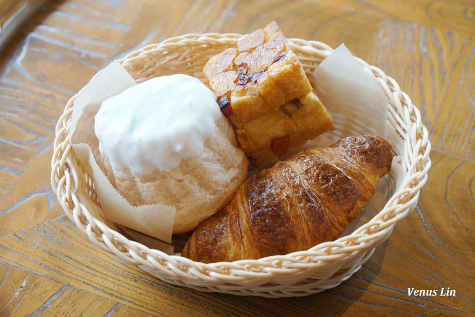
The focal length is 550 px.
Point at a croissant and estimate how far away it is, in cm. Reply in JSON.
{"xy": [293, 202], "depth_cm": 34.9}
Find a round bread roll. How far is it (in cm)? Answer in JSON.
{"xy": [171, 148], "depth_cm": 33.7}
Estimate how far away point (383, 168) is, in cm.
36.7
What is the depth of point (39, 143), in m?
0.455
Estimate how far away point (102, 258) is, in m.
0.388
